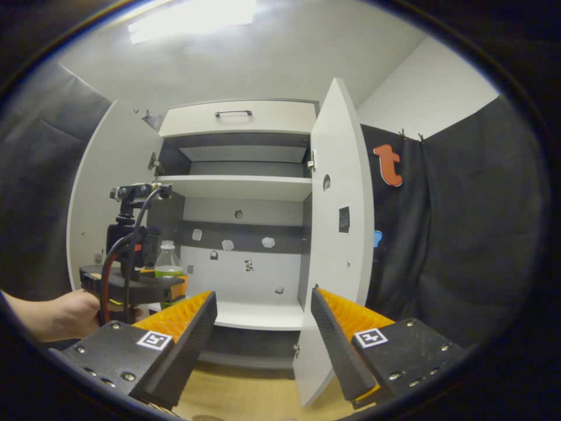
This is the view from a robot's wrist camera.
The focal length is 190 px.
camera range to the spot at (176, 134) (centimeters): 48.8
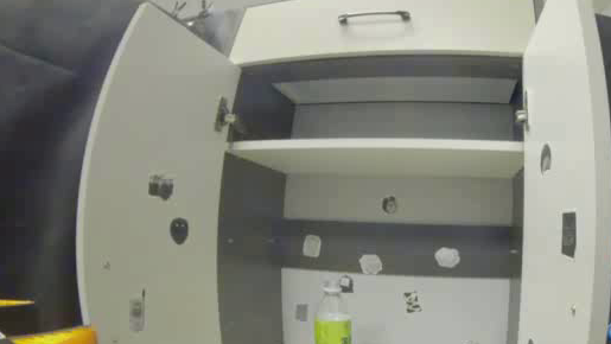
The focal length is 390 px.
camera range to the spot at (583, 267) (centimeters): 21.0
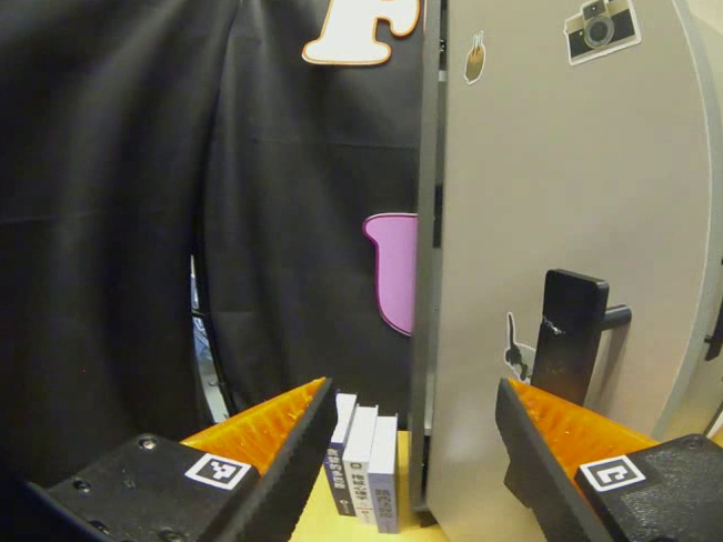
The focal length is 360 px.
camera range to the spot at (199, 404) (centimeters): 64.6
